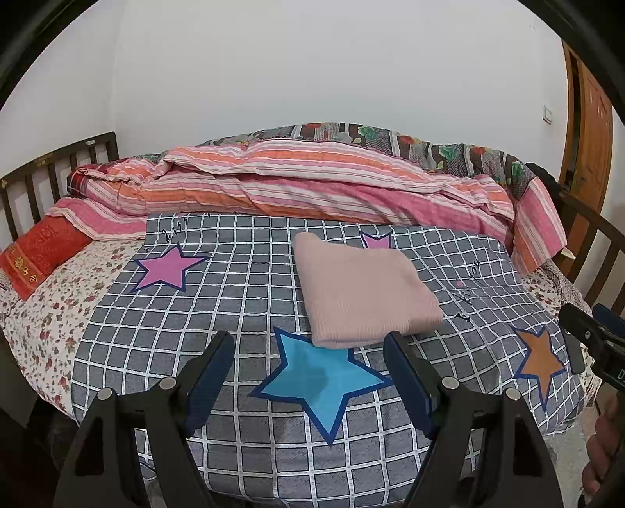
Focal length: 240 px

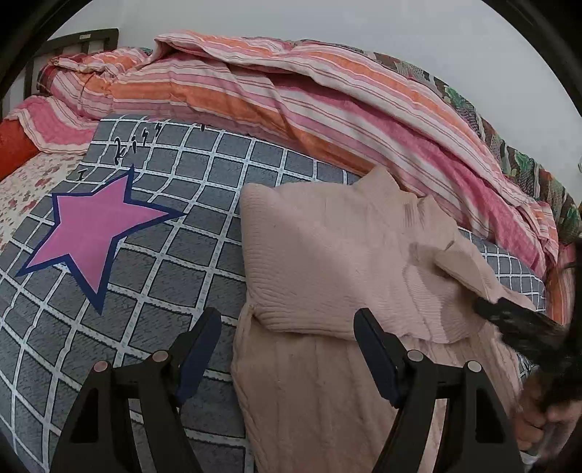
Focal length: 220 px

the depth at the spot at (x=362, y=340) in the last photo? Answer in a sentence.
The photo places the spot at (x=362, y=340) in the last photo at a depth of 9.6 cm.
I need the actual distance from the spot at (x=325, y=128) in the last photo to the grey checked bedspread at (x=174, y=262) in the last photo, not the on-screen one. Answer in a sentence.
From the spot at (x=325, y=128) in the last photo to the grey checked bedspread at (x=174, y=262) in the last photo it is 24.7 cm.
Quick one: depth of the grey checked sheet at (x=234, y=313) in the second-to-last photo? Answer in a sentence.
The distance between the lens and the grey checked sheet at (x=234, y=313) in the second-to-last photo is 35.3 cm.
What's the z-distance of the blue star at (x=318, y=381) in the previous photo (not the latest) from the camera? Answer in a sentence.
Seen from the camera, the blue star at (x=318, y=381) in the previous photo (not the latest) lies at a depth of 26.9 cm.
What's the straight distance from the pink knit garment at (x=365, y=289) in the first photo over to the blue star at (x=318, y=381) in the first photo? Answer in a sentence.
Between the pink knit garment at (x=365, y=289) in the first photo and the blue star at (x=318, y=381) in the first photo, the distance is 15.4 cm.
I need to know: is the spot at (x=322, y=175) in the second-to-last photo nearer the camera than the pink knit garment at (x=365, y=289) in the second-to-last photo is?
no
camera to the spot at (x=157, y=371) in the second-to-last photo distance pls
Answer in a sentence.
From where the picture was taken, the spot at (x=157, y=371) in the second-to-last photo is about 25.2 cm away.
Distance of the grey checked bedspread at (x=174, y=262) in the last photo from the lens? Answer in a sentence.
The grey checked bedspread at (x=174, y=262) in the last photo sits 15.5 cm from the camera.
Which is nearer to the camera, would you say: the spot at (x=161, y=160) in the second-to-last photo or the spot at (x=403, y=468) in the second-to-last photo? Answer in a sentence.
The nearer to the camera, of the spot at (x=161, y=160) in the second-to-last photo and the spot at (x=403, y=468) in the second-to-last photo, is the spot at (x=403, y=468) in the second-to-last photo.
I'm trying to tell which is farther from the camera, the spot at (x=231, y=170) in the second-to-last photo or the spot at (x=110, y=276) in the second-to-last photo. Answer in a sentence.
Ranking the spot at (x=231, y=170) in the second-to-last photo and the spot at (x=110, y=276) in the second-to-last photo by depth, the farther comes out as the spot at (x=231, y=170) in the second-to-last photo.
